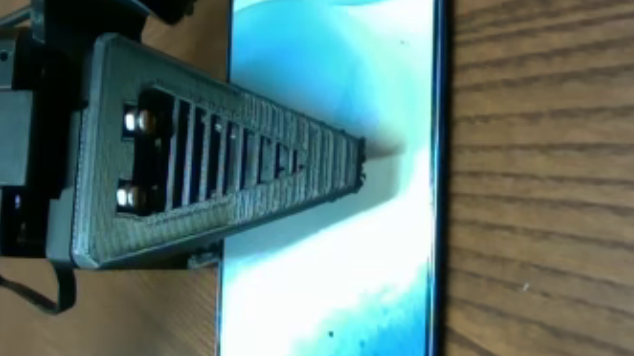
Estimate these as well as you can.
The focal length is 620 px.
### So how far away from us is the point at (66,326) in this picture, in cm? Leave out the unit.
48.9

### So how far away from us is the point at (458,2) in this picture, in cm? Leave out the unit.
18.7

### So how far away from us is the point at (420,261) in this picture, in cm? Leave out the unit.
17.7

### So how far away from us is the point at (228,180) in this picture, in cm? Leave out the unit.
17.2

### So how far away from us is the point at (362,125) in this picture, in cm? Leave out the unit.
19.5

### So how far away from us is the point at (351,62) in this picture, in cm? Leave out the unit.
20.0

